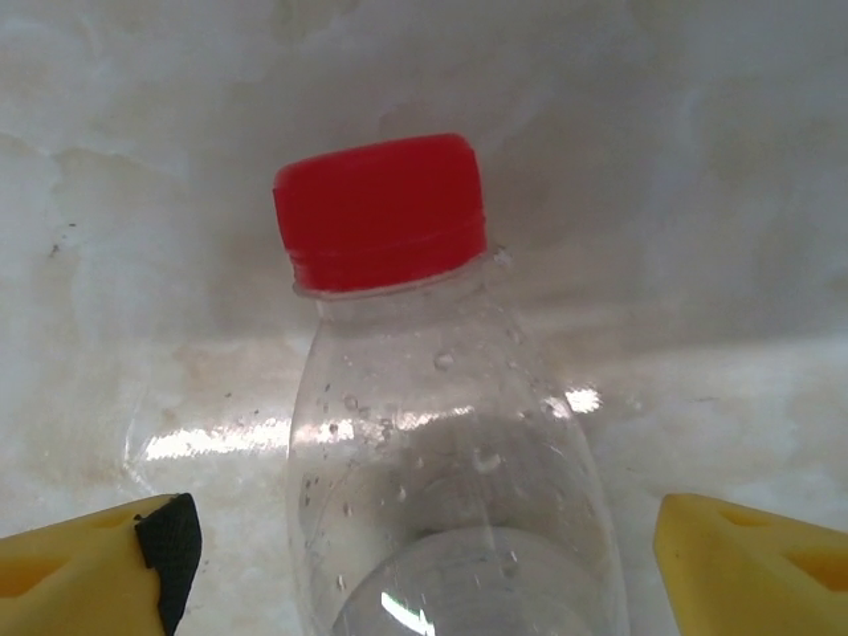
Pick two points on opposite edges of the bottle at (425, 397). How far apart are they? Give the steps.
Real size ~ 6.4 cm
Edges: (293, 414), (551, 382)
Size in the image = sqrt((551 - 293)**2 + (414 - 382)**2) = 260 px
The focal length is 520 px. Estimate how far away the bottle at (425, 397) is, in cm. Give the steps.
Depth = focal length * real size / size in the image = 520 * 6.4 / 260 = 12.8 cm
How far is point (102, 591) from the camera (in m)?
0.068
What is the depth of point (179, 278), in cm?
12.1
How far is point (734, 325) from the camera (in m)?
0.120
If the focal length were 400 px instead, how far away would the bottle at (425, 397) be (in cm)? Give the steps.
Depth = focal length * real size / size in the image = 400 * 6.4 / 260 = 9.8 cm
